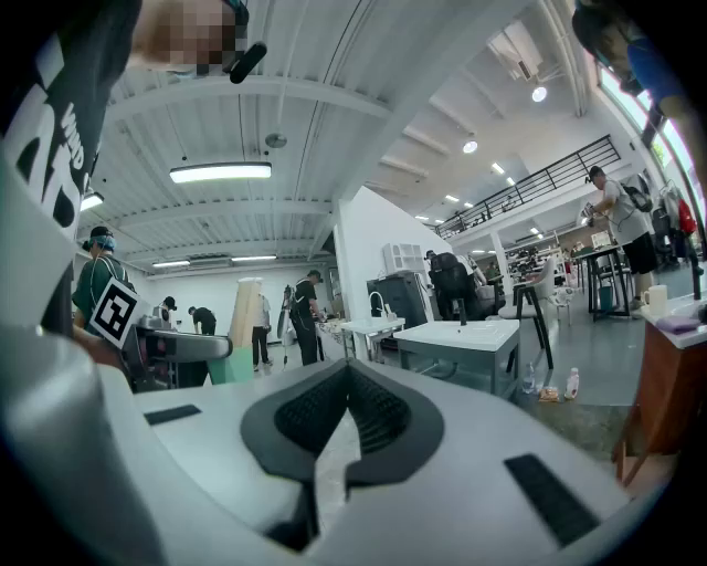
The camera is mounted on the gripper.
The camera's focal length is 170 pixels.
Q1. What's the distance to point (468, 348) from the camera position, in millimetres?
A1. about 626 millimetres

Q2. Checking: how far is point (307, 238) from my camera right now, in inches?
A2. about 168.7 inches

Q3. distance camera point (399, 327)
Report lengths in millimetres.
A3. about 1628 millimetres

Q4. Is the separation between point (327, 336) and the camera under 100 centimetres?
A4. no

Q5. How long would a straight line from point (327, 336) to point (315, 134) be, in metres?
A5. about 2.543 metres

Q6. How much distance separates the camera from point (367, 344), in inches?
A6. about 59.0 inches

